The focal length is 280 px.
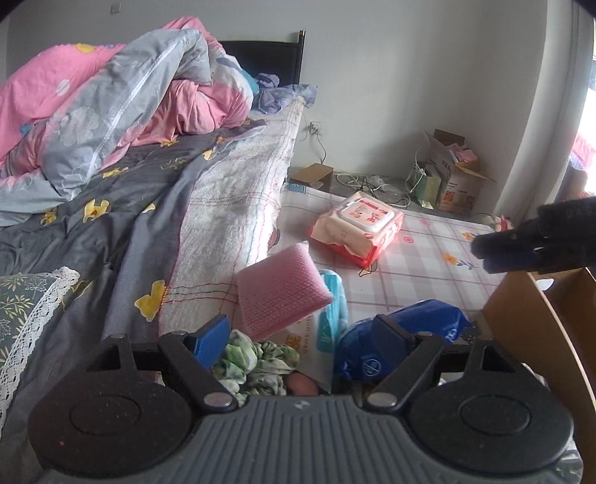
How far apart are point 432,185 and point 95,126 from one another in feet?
5.87

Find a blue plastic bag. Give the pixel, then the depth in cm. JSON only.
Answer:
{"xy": [428, 320], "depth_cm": 22.2}

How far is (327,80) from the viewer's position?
156.2 cm

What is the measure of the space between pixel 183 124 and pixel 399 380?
0.94 m

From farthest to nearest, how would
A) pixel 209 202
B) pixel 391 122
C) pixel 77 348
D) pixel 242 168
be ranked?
pixel 391 122 > pixel 242 168 > pixel 209 202 > pixel 77 348

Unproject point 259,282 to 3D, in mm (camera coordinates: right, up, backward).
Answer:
(-41, -27, -269)

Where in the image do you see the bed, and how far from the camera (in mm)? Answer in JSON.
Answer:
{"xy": [111, 208], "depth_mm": 447}

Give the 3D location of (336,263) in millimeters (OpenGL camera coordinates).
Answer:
(57, -15, -452)

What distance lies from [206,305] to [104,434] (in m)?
0.24

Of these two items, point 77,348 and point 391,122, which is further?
point 391,122

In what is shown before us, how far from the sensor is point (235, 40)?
1419 mm

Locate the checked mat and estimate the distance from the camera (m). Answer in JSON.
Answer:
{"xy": [409, 268], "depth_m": 0.468}

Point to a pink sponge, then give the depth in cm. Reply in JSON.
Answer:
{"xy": [279, 294], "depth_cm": 24.7}

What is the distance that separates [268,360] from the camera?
0.745 ft

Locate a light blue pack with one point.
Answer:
(337, 303)

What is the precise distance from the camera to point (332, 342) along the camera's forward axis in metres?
0.24

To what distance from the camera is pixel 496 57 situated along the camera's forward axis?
3.856 ft

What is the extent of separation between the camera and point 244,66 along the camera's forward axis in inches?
56.37

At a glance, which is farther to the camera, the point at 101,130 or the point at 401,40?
the point at 401,40

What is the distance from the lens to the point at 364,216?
1.561ft

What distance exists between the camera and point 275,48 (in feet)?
4.50

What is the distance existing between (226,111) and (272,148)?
11.73 inches
